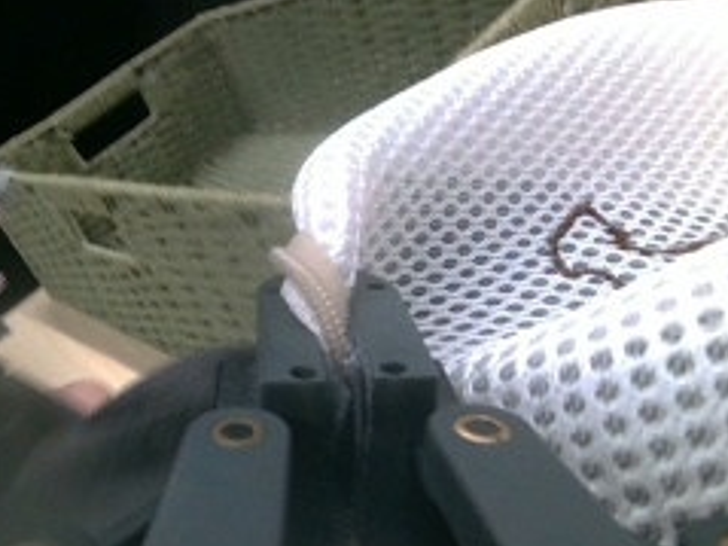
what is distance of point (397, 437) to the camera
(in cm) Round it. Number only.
8

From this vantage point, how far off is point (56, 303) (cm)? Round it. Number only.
52

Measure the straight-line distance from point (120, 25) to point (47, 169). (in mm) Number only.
867

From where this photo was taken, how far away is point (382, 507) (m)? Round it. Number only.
0.08

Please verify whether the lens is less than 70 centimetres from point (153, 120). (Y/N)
Y

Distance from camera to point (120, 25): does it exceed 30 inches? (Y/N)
Y

